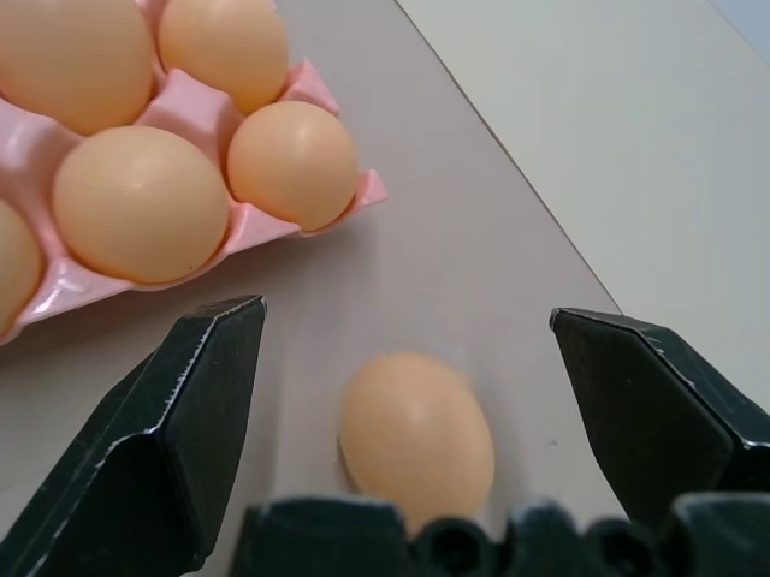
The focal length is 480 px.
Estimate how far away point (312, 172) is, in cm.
13.8
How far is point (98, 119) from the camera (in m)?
0.130
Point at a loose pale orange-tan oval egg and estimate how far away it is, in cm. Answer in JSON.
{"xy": [416, 434], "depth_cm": 11.8}
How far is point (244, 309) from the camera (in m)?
0.091
